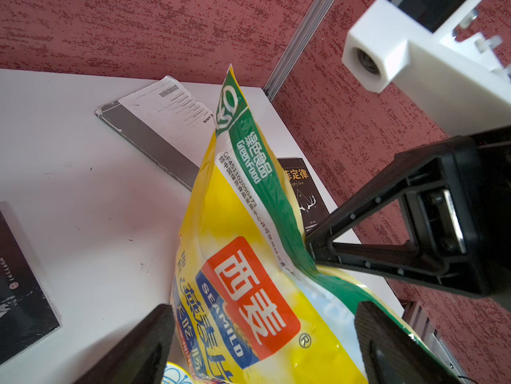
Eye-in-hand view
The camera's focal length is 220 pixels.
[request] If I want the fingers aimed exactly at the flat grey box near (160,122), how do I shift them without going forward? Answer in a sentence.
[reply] Shift it 0.199 m to the left and 0.010 m up.
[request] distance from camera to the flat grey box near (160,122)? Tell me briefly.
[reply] Close to 0.409 m.
